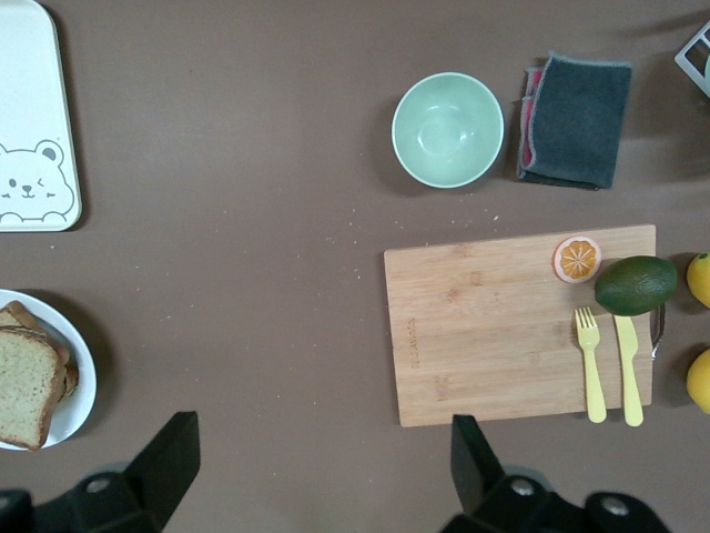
<question>How far is point x=466, y=322 from point x=416, y=279?
A) 42 millimetres
B) 20 millimetres
C) 85 millimetres
D) 173 millimetres</question>
<answer>C)</answer>
<question>need distance point x=626, y=181 to point x=174, y=71
A) 228 millimetres
B) 562 millimetres
C) 357 millimetres
D) 145 millimetres</question>
<answer>B)</answer>
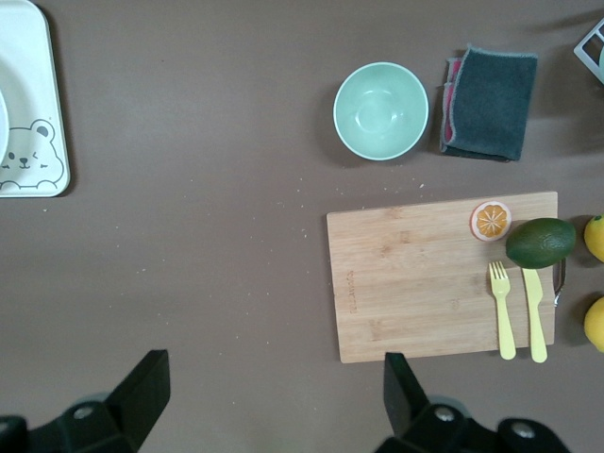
<question>How far is point x=326, y=197 from point x=36, y=258?
A) 464 millimetres
B) 3251 millimetres
C) 1699 millimetres
D) 888 millimetres</question>
<answer>A)</answer>
<question>need distance point x=210, y=261 to point x=500, y=319
A) 448 millimetres
B) 886 millimetres</question>
<answer>A)</answer>
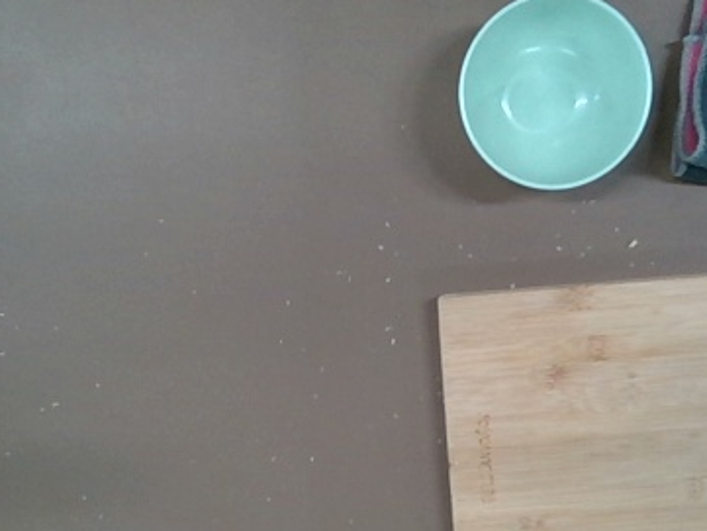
<question>How far is point x=521, y=253 from point x=453, y=42?
A) 154 millimetres
B) 92 millimetres</question>
<answer>A)</answer>
<question>need distance point x=418, y=85 to point x=612, y=61
A) 86 millimetres
B) 57 millimetres
C) 129 millimetres</question>
<answer>C)</answer>
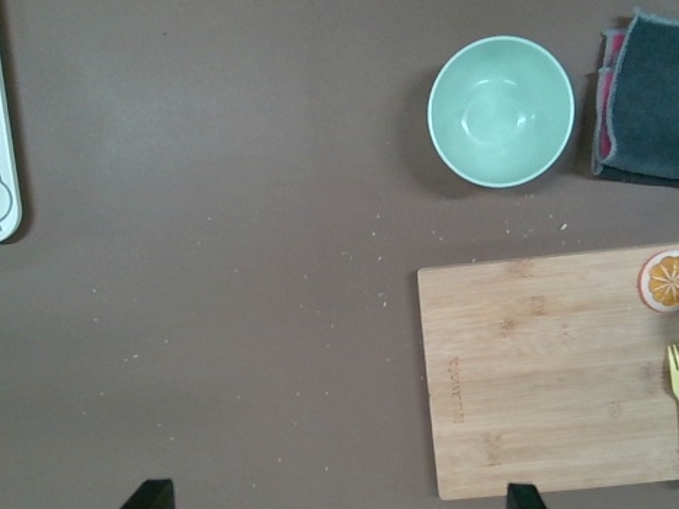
<question>How far is point x=393, y=118 from point x=429, y=85?
A) 27 millimetres
B) 44 millimetres</question>
<answer>B)</answer>
<question>need distance point x=18, y=285 to point x=86, y=31
A) 255 millimetres
B) 404 millimetres
C) 102 millimetres
D) 161 millimetres</question>
<answer>A)</answer>
